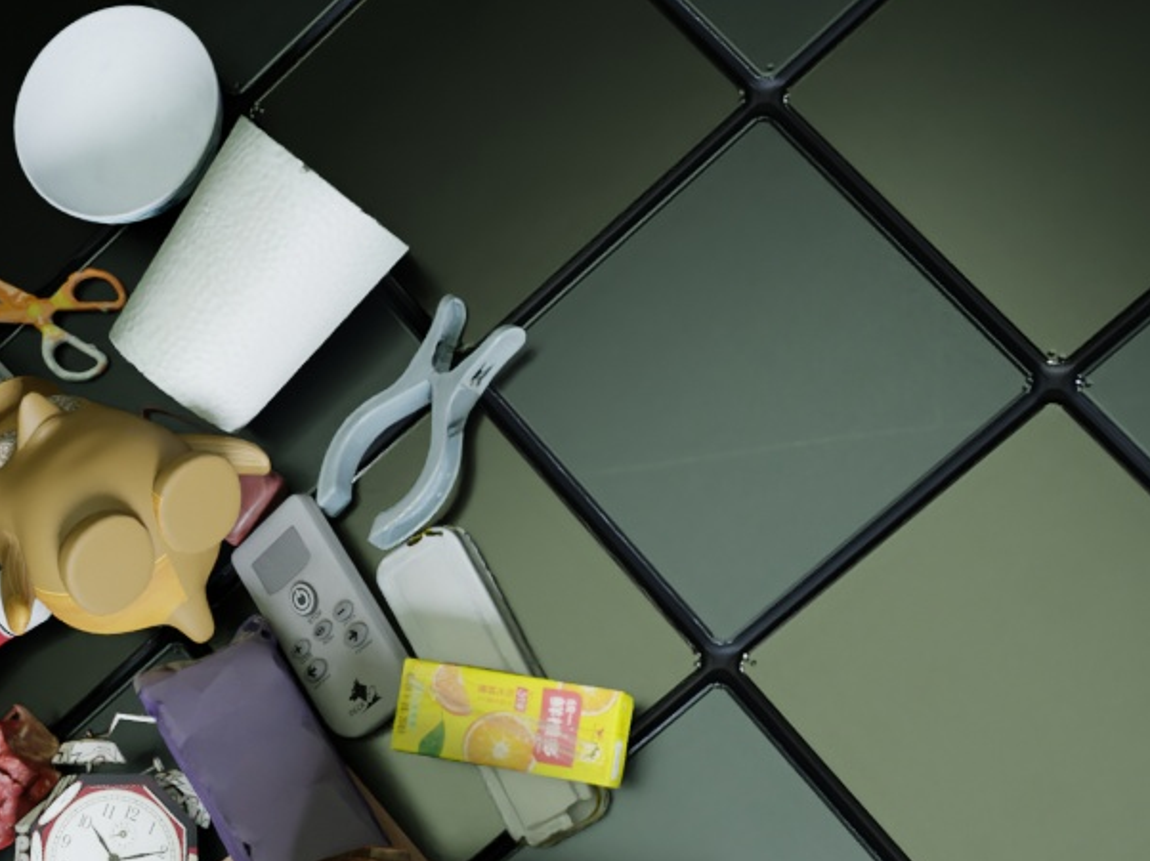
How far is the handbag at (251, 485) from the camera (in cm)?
116.3
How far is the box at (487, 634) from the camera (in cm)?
108.2
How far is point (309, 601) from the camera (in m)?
1.10
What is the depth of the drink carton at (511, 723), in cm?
103.9
